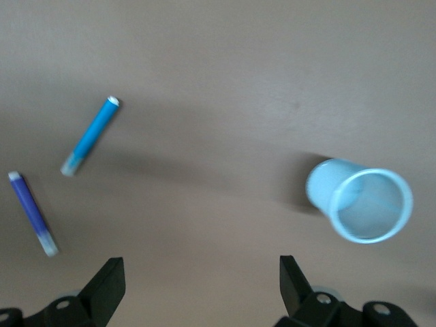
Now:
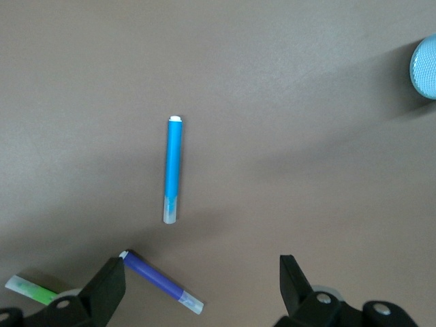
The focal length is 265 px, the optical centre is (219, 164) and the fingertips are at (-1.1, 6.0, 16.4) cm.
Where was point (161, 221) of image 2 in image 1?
[59, 167]
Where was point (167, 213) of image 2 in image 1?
[67, 165]
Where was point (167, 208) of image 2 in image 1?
[69, 161]
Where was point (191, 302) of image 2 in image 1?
[47, 242]
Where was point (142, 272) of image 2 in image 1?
[19, 195]
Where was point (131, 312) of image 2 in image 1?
out of view
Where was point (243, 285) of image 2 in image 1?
[97, 254]
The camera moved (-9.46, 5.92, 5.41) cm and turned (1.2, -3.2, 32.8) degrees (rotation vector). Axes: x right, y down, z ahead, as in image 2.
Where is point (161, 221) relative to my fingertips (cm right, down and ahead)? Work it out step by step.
Same point in image 1: (59, 167)
Lens distortion: small
Without the rotation = (59, 167) rotated by (-1.2, 3.2, -32.8) degrees = (105, 252)
Disparity in x = 105 − 161 = -56 px
Pixels from centre = 105 − 219 = -114 px
Depth = (focal length × move right − pixels from centre × move ahead) ÷ disparity = (265 × (-9.46) − (-114) × 5.41) ÷ (-56) = (-2506.9 − (-616.74)) ÷ (-56) = -1890.16 ÷ (-56) = 33.8 cm
Right of the camera = (x − centre x) × depth ÷ focal length = (161 − 219) × 33.8 ÷ 265 = -7.4 cm
Down from the camera = (y − centre y) × depth ÷ focal length = (221 − 164) × 33.8 ÷ 265 = 7.3 cm
Offset = (right, down, depth) − fingertips = (-7.4, 7.3, 33.8) − (-1.1, 6.0, 16.4) = (-6.3, 1.3, 17.4) cm
Between the fingers? no
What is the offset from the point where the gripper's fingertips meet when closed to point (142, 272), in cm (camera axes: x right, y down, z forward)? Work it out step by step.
Same point in image 1: (19, 195)
Lens distortion: small
Without the rotation = (19, 195) rotated by (-1.2, 3.2, -32.8) degrees = (87, 296)
Disparity in x = 87 − 142 = -55 px
Pixels from centre = 87 − 219 = -132 px
Depth = (focal length × move right − pixels from centre × move ahead) ÷ disparity = (265 × (-9.46) − (-132) × 5.41) ÷ (-55) = (-2506.9 − (-714.12)) ÷ (-55) = -1792.78 ÷ (-55) = 32.6 cm
Right of the camera ≈ -9.7 cm
Down from the camera ≈ 13.4 cm
Offset = (right, down, depth) − fingertips = (-9.7, 13.4, 32.6) − (-1.1, 6.0, 16.4) = (-8.6, 7.4, 16.2) cm
Between the fingers? no
